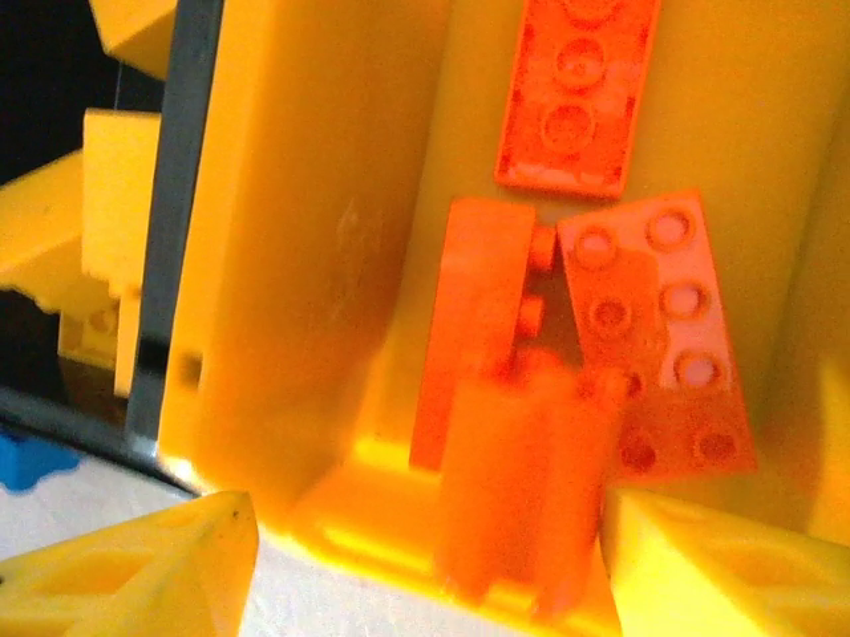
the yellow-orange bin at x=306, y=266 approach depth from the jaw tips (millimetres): 32
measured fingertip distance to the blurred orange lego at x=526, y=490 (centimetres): 2.0
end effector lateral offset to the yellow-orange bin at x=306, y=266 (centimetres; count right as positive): -2.5
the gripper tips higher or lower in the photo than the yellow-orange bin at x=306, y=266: lower
